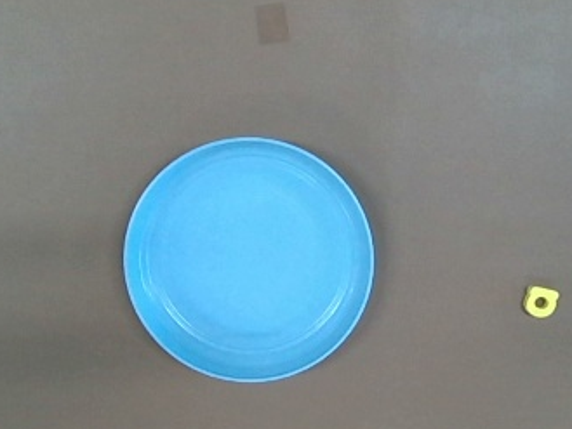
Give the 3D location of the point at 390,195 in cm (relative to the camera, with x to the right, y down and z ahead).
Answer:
(8.4, -1.5, 54.8)

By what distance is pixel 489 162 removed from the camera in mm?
545

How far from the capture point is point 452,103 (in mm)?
538

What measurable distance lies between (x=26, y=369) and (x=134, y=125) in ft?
0.744

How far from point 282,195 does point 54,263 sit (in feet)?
0.644

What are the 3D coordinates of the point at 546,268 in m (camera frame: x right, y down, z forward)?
(0.216, 0.045, 0.557)

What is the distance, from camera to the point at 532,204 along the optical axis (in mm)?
549

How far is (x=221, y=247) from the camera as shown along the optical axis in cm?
54.7

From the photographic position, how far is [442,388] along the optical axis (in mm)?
570

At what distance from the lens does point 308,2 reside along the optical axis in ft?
1.729

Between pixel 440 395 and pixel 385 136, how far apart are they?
0.226 m

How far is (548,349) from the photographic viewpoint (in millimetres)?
566

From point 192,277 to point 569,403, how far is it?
341mm

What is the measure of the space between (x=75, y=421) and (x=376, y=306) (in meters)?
0.276

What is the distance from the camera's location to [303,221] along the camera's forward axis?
545 mm

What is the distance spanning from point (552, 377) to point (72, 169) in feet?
1.436

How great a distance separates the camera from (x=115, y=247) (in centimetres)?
55.2

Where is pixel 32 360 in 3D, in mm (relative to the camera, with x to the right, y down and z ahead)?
(-215, 124, 565)
